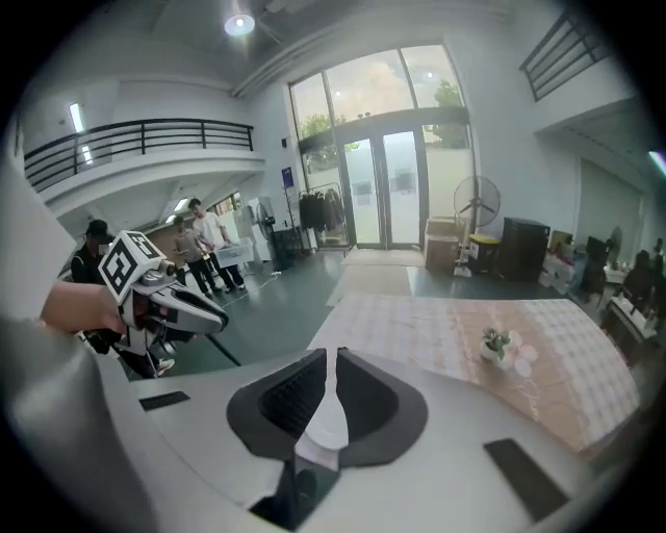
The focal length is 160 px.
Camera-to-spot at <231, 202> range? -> around 4.65 metres
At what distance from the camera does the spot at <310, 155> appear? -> around 3.11 metres
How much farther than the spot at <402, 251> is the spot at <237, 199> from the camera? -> around 1.26 metres
